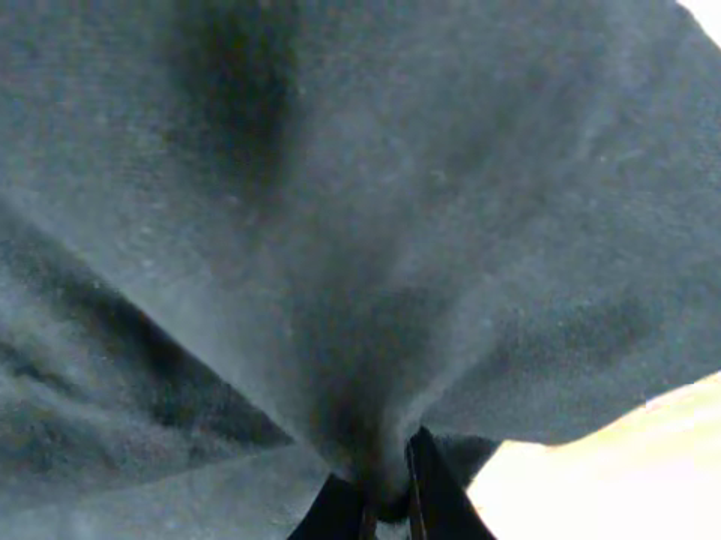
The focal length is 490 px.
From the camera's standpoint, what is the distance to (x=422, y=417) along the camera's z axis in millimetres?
108

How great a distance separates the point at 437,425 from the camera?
0.363 feet

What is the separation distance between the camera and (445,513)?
0.195 feet

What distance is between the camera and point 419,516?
0.06 meters
